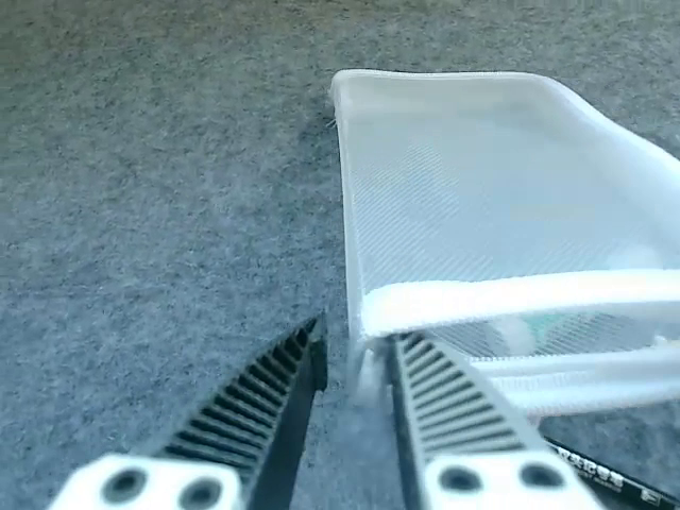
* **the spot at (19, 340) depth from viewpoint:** 24 cm
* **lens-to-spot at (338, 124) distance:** 29 cm
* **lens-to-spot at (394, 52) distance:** 33 cm
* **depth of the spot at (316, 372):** 12 cm
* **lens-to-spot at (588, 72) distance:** 30 cm
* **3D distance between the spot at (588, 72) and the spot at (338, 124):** 16 cm
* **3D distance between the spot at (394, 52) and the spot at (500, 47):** 7 cm
